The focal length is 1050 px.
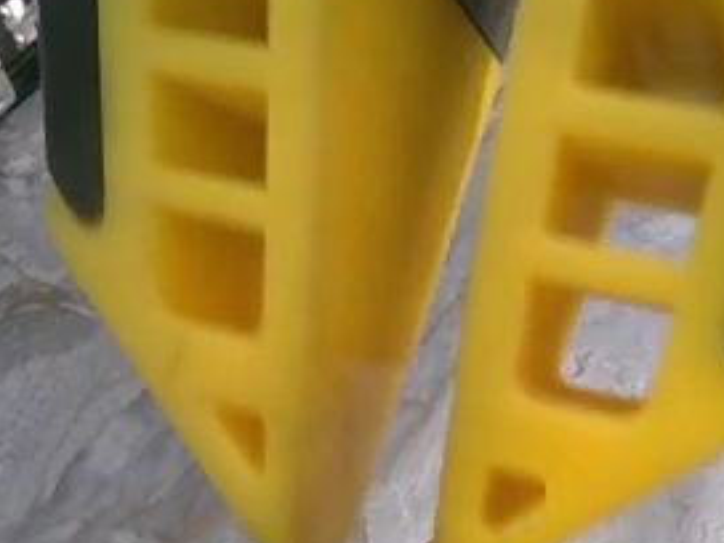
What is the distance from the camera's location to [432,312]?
1.148 feet

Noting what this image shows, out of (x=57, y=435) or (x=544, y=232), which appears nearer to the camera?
(x=544, y=232)

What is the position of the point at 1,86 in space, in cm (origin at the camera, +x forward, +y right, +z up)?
(46.9, -15.8, 8.1)

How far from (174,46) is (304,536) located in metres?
0.043

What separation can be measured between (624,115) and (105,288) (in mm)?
46

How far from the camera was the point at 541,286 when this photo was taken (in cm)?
7.6

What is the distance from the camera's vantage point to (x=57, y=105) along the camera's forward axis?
8.7cm

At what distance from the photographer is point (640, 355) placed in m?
0.313

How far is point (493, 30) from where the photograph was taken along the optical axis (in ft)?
0.401

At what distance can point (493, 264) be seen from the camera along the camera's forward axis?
7.6 centimetres

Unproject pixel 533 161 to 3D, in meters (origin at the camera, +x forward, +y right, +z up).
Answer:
(0.073, 0.012, 0.008)

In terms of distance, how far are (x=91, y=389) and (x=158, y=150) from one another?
0.283 meters

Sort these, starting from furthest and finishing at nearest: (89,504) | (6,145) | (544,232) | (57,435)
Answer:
(6,145) > (57,435) > (89,504) > (544,232)

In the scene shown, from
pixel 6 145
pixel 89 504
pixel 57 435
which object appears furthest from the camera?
pixel 6 145

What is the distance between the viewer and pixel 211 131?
0.293 ft

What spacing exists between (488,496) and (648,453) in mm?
13

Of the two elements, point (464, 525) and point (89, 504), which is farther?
point (89, 504)

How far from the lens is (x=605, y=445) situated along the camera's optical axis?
0.251ft

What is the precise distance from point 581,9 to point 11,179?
41.7cm

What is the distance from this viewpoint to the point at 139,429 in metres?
0.336

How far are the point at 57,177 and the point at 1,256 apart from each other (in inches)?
13.67

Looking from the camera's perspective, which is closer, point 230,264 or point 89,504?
point 230,264

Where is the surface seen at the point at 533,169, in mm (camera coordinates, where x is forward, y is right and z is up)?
(73, 12, 7)
